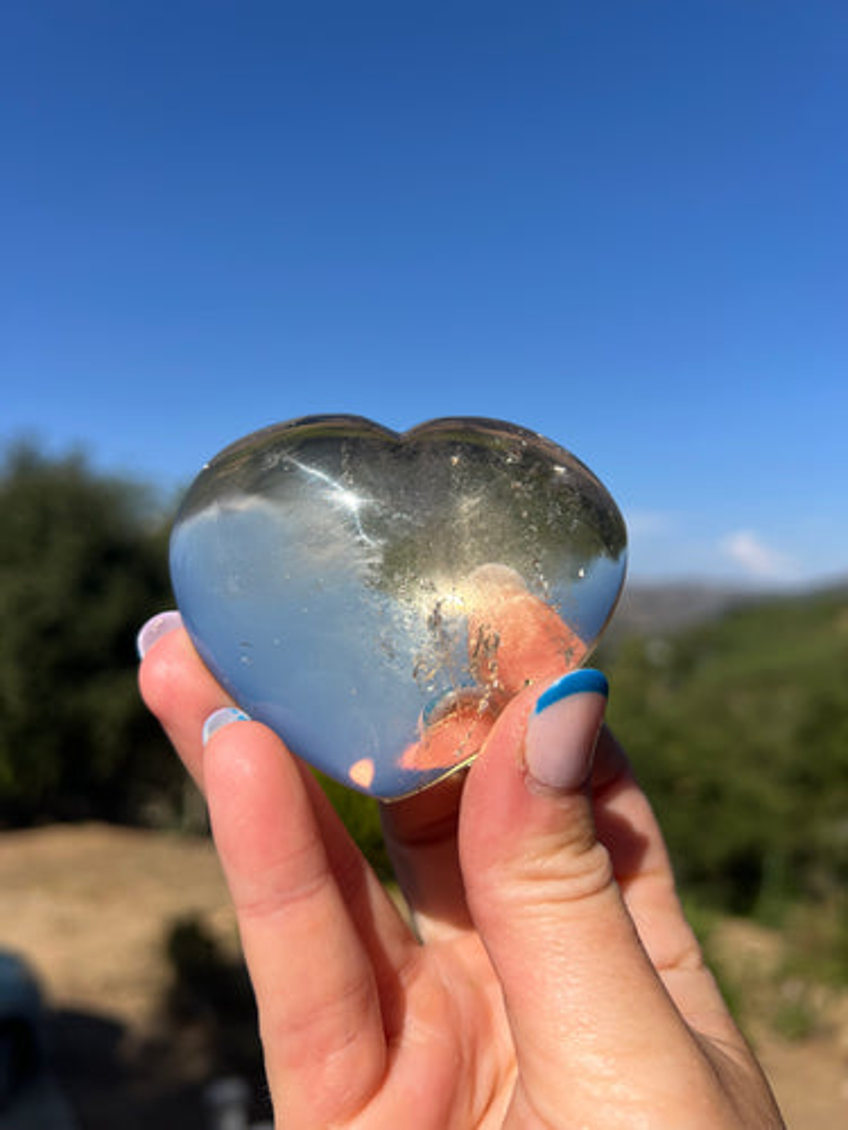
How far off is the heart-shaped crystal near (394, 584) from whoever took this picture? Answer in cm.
16.3 centimetres
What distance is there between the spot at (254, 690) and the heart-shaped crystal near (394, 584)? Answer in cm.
3.1 centimetres
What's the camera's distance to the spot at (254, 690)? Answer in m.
0.176 metres
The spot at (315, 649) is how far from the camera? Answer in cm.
16.6 centimetres
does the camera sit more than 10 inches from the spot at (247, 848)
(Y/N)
N
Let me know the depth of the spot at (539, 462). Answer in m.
0.171 metres
